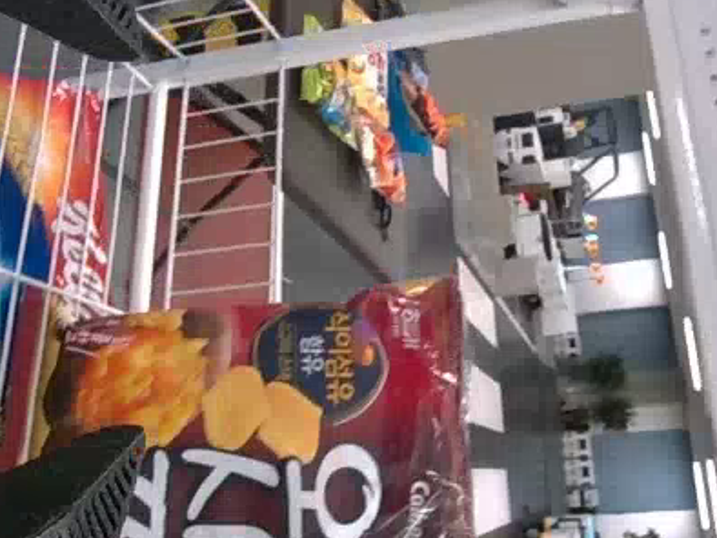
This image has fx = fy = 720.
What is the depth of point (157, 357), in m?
0.361
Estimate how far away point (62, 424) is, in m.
0.347
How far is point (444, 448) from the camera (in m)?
0.388
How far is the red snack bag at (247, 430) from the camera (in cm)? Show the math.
Physical span ≈ 21.0 cm
Edge pixels: (49, 440), (464, 420)
Span in pixels = √((464 - 49)² + (440 - 420)²) = 415 px
Depth = focal length · physical span / span in pixels = 720 · 21.0 / 415 = 36.4 cm
